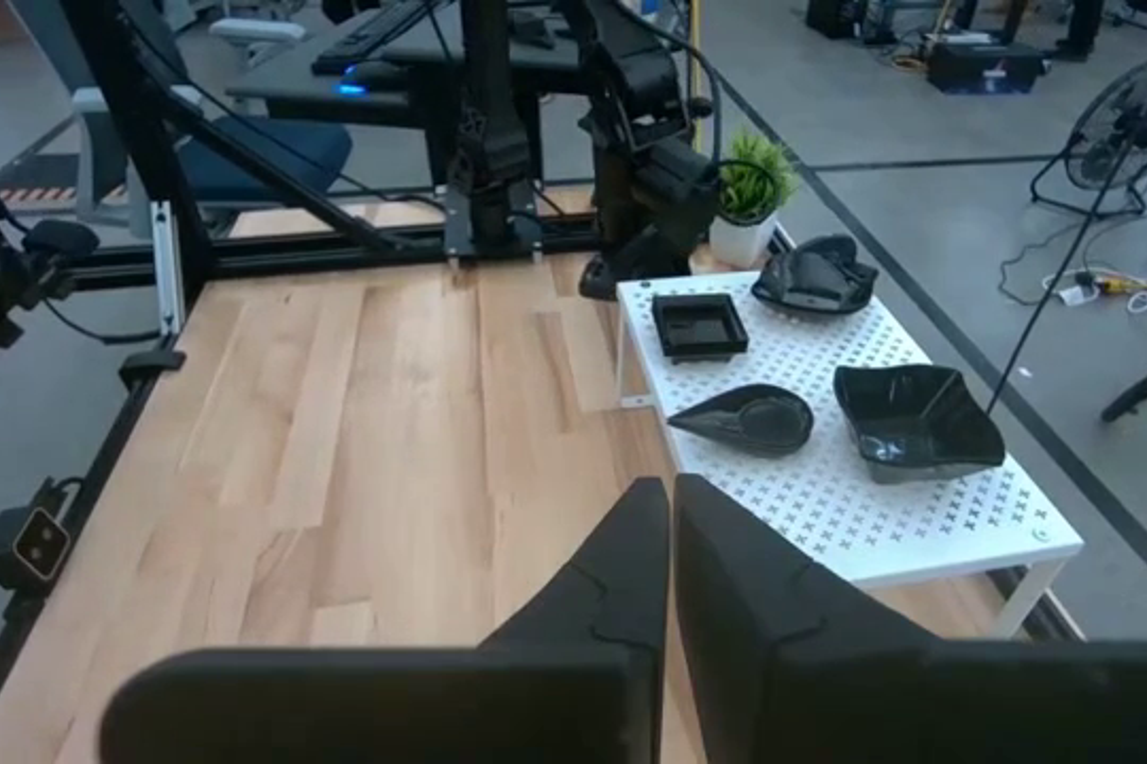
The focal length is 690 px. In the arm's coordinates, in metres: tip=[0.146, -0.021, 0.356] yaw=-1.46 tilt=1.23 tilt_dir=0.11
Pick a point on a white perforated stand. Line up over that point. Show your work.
White perforated stand: pixel (916, 531)
Spot straight below the gripper: below the picture
Error right in the picture: about 0.174 m
Error up in the picture: about 0.183 m
Picture right, in the arm's axes = (cos(yaw), sin(yaw)) = (cos(-1.46), sin(-1.46)) = (0.111, -0.994)
Picture up, in the arm's axes = (-sin(yaw), cos(yaw)) = (0.994, 0.111)
Move = error right * picture right + error up * picture up = 0.174 * (0.111, -0.994) + 0.183 * (0.994, 0.111) = (0.201, -0.153) m
New position = tip + move = (0.146, -0.021) + (0.201, -0.153) = (0.347, -0.174) m
Length of the move = sqrt(0.201^2 + (-0.153)^2) = 0.253 m
Already lined up (within 0.02 m)? 0.253 >= 0.02, so no
